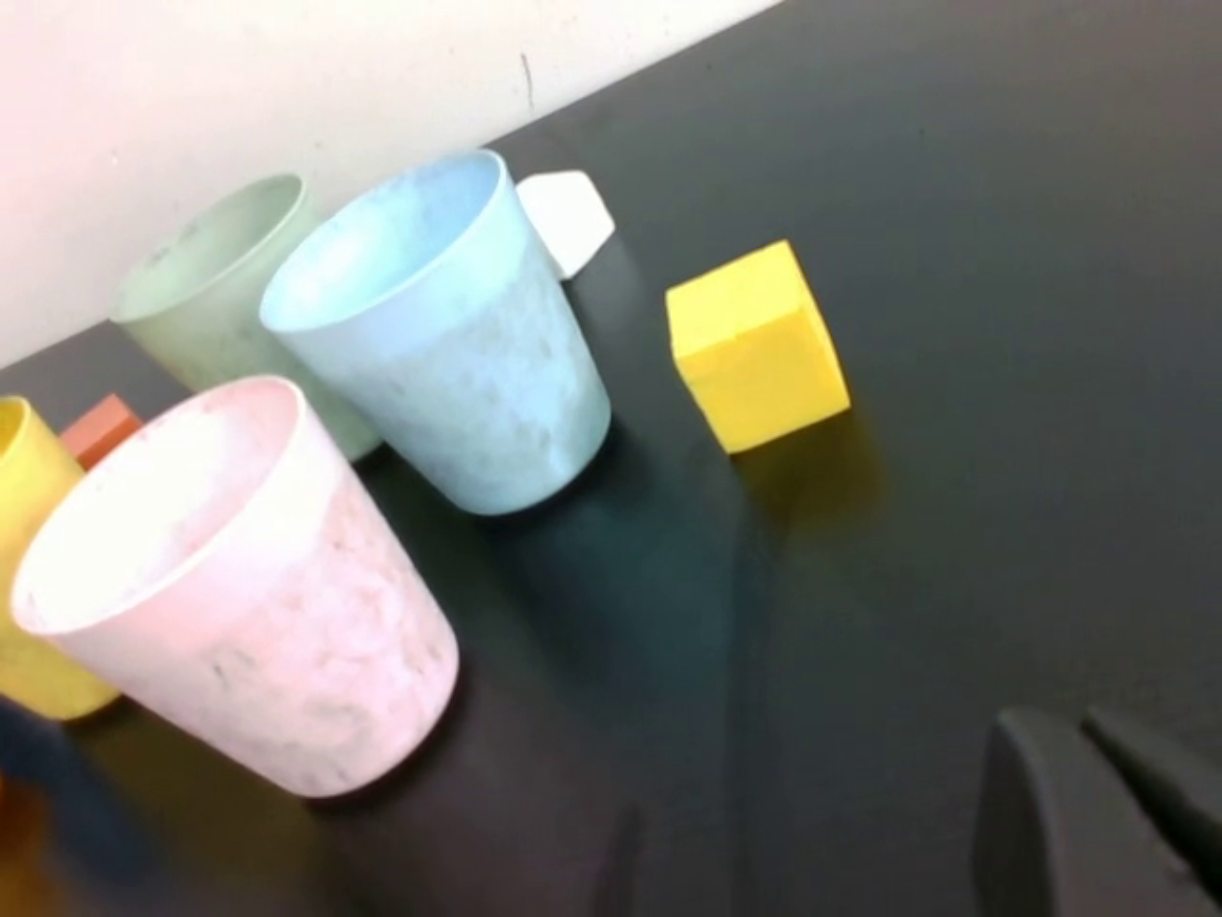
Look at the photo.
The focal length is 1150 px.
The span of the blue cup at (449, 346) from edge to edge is seven centimetres.
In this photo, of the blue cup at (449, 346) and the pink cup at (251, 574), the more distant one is the blue cup.
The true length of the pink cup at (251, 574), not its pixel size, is eleven centimetres.
